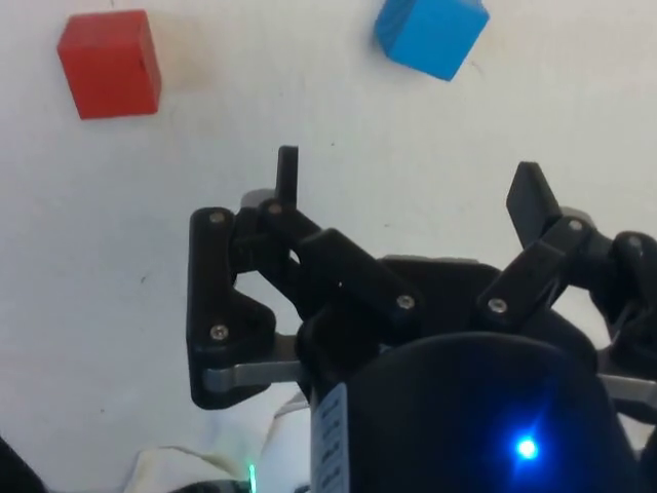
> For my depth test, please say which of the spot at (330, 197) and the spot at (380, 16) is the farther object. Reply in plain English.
From the camera's viewpoint, the farther of the spot at (330, 197) and the spot at (380, 16) is the spot at (330, 197).
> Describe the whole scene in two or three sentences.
A black two-fingered robot gripper with a glowing light reaches over a white surface. Two small colored blocks lie near the top of the view, one on the left and one right of center. Some pale material and a small green light are visible at the bottom, beside the gripper.
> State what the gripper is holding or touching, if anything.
Nothing; it's open and empty
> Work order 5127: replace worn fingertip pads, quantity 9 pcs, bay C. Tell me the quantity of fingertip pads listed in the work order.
The work order lists 9 pcs of fingertip pads.
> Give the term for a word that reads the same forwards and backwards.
A palindrome
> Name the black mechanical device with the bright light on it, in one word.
Gripper
